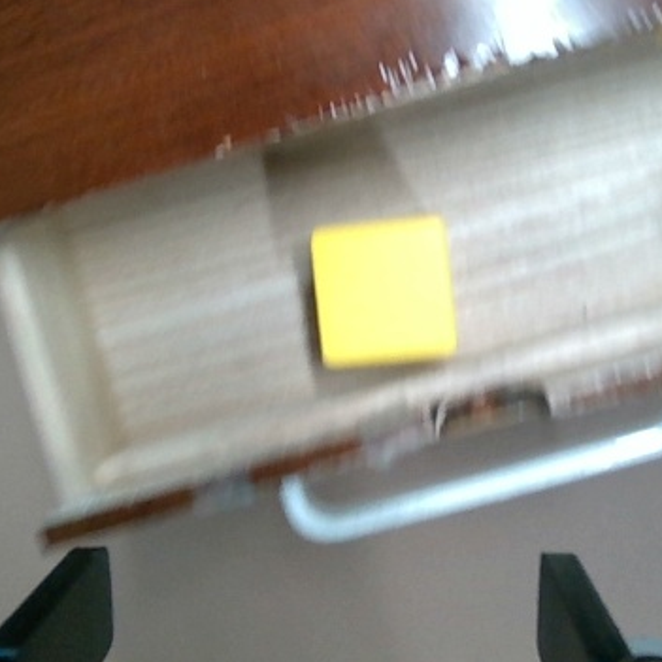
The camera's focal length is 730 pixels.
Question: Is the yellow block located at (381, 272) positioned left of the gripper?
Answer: no

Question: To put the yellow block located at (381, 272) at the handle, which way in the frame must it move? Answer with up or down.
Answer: down

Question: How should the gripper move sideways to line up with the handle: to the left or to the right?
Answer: left

